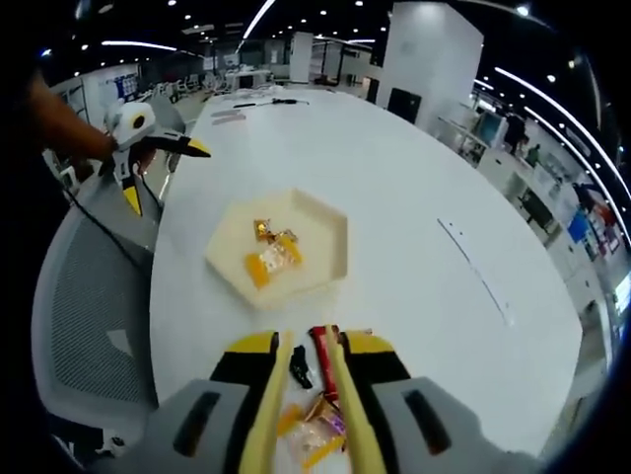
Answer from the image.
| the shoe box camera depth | not in this picture |
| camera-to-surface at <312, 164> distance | 50 centimeters |
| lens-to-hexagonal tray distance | 31 centimeters |
